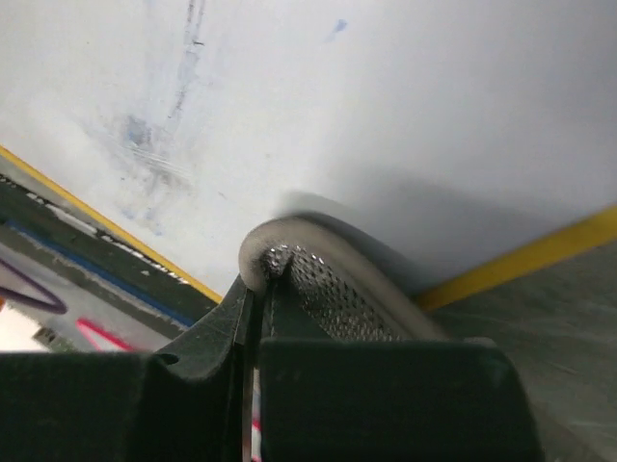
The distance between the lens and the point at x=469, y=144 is 8.2cm.
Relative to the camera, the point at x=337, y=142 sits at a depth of 9.5cm.
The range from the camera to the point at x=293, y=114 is 9.5cm.
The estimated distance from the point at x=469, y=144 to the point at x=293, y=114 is 3.8cm.
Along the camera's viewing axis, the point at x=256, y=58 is 8.8cm out.
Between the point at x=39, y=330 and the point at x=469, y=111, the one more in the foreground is the point at x=469, y=111.
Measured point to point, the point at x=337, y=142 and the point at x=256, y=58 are 2.5cm apart.
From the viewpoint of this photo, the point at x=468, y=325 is 12.9cm away.
